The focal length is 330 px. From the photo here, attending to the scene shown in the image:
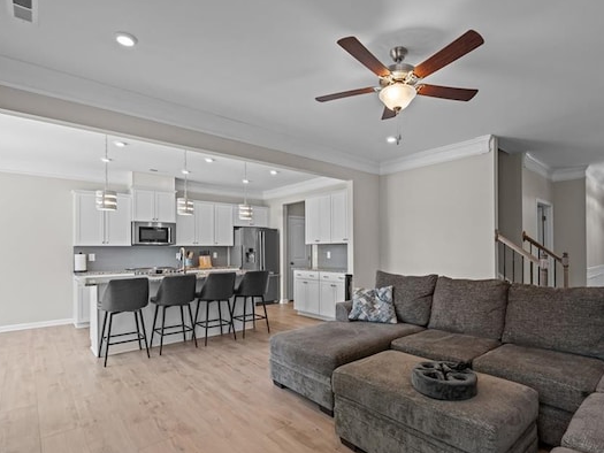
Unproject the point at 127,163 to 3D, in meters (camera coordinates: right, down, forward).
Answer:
(-2.87, -1.03, 5.71)

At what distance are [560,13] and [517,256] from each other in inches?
155

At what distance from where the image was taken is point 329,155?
16.3 feet

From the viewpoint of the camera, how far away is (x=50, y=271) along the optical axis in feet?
19.6

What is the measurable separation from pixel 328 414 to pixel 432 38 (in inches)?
114

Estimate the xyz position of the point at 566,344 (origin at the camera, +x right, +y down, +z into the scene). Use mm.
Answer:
(2014, 897, 2378)

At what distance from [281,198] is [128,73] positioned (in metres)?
5.29

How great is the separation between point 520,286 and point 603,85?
1939 millimetres

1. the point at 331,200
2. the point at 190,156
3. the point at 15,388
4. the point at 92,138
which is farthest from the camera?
the point at 331,200

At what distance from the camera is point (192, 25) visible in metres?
2.21

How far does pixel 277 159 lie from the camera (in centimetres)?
436

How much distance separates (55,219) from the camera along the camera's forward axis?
607 centimetres

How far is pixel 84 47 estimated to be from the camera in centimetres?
250

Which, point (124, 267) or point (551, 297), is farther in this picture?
point (124, 267)

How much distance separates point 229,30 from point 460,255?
12.8 ft

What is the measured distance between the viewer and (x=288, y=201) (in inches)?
306

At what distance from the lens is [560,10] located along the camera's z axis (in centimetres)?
193

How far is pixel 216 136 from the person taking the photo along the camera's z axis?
383 centimetres

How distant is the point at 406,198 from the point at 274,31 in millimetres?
3655

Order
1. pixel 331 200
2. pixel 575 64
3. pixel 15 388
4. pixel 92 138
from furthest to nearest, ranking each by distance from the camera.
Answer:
pixel 331 200
pixel 92 138
pixel 15 388
pixel 575 64

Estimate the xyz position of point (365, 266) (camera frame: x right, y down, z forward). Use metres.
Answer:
(1.06, 0.66, 5.43)

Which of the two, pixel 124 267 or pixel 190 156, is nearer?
pixel 190 156
